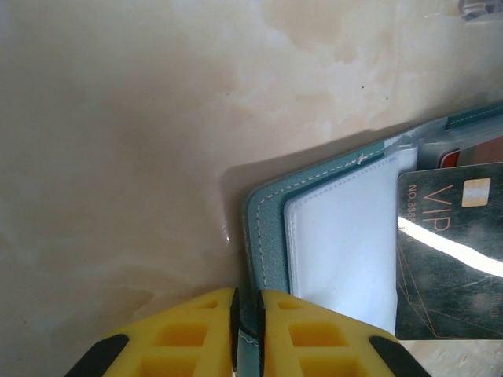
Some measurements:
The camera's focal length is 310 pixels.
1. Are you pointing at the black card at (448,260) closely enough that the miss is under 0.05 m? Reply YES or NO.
NO.
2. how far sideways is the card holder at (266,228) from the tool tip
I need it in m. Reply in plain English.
It's 0.005 m to the right.
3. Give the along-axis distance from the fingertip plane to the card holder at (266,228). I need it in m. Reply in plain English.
0.006 m more.
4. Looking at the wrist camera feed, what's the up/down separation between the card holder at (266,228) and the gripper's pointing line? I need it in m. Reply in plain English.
Just 0.024 m up.
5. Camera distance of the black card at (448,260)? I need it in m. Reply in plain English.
It's roughly 0.126 m from the lens.
